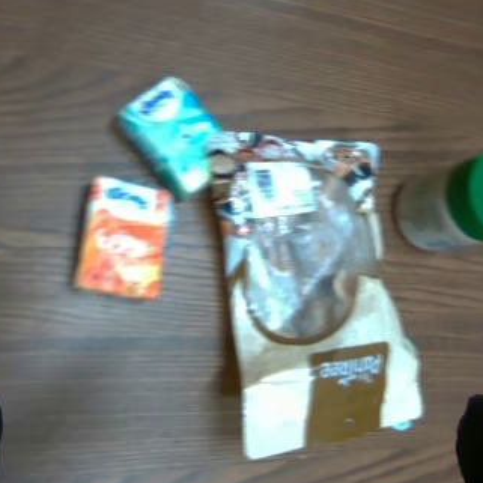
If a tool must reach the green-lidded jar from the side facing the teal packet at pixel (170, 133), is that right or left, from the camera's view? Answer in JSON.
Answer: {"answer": "left"}
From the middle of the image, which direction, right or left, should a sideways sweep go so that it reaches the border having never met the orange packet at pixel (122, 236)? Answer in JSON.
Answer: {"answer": "right"}
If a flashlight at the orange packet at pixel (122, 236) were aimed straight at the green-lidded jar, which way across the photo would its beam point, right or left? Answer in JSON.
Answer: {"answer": "right"}
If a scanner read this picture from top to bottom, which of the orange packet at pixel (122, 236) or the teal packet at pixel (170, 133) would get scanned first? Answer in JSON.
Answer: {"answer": "the teal packet"}
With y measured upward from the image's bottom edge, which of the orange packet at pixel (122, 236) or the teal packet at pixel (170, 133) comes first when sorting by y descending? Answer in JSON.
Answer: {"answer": "the teal packet"}
